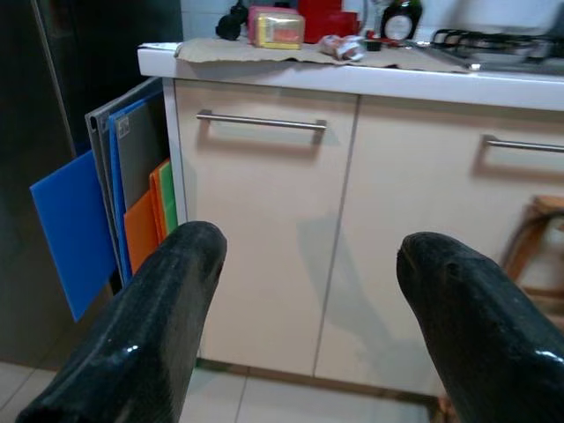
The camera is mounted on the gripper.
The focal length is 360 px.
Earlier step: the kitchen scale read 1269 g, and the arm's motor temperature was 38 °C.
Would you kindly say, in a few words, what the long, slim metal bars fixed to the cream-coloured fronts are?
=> Cabinet handles
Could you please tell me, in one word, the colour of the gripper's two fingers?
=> Black
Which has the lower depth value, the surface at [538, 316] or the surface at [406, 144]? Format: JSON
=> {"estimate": "surface at [538, 316]"}
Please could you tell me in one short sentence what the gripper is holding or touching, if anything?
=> The gripper isn't holding or touching anything.
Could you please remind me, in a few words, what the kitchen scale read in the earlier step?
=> 1269 g
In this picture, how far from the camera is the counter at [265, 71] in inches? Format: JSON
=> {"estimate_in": 19.6}
